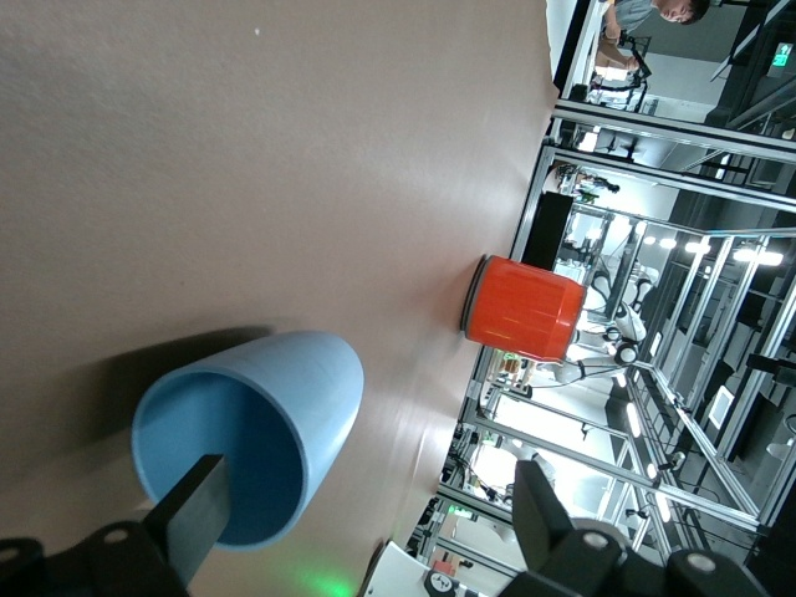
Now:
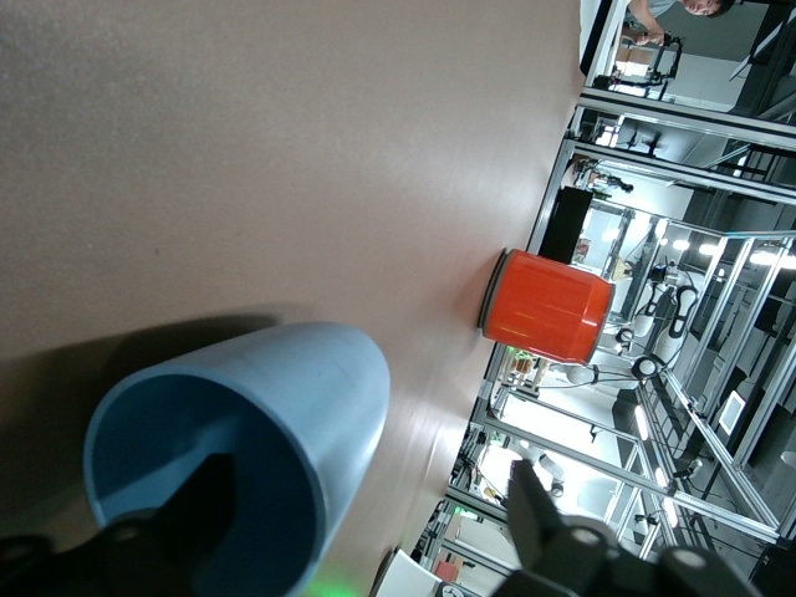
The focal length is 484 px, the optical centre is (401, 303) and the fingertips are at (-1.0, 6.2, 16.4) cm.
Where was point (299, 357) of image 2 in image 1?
[290, 360]
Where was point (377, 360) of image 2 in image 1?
[352, 361]
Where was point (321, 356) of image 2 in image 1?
[307, 358]
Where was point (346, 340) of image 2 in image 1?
[327, 345]
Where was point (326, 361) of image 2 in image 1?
[311, 362]
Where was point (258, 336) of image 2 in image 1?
[257, 343]
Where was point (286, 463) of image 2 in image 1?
[280, 444]
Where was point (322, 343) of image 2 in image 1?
[308, 348]
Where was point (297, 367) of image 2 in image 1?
[288, 367]
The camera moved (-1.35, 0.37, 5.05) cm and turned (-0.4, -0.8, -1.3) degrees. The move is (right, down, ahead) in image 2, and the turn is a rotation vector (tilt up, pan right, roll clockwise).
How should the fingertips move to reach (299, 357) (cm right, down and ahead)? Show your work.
Match in image 1: (290, 360)
Lens distortion: small
With the camera's turn undone = (290, 360) rotated by (0.4, 0.8, 1.3) degrees = (296, 354)
Disparity in x = 296 - 299 = -3 px, too small to triangulate
Depth ≈ 16.0 cm
Right of the camera = (x - centre x) * depth / focal length = (299 - 401) * 16.0 / 484 = -3.4 cm
Down from the camera = (y - centre y) * depth / focal length = (357 - 303) * 16.0 / 484 = 1.8 cm
From the fingertips = (right, down, depth) - fingertips = (-3.4, 1.8, 16.0) - (-1.0, 6.2, 16.4) = (-2.4, -4.4, -0.4) cm
Is that point where the fingertips would close? no
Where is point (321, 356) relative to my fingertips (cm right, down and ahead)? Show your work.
Match in image 1: (307, 358)
Lens distortion: small
With the camera's turn undone = (307, 358) rotated by (0.4, 0.8, 1.3) degrees = (313, 352)
Disparity in x = 313 - 321 = -8 px, too small to triangulate
Depth ≈ 17.2 cm
Right of the camera = (x - centre x) * depth / focal length = (321 - 401) * 17.2 / 484 = -2.8 cm
Down from the camera = (y - centre y) * depth / focal length = (356 - 303) * 17.2 / 484 = 1.9 cm
From the fingertips = (right, down, depth) - fingertips = (-2.8, 1.9, 17.2) - (-1.0, 6.2, 16.4) = (-1.8, -4.3, 0.8) cm
Is that point where the fingertips would close? no
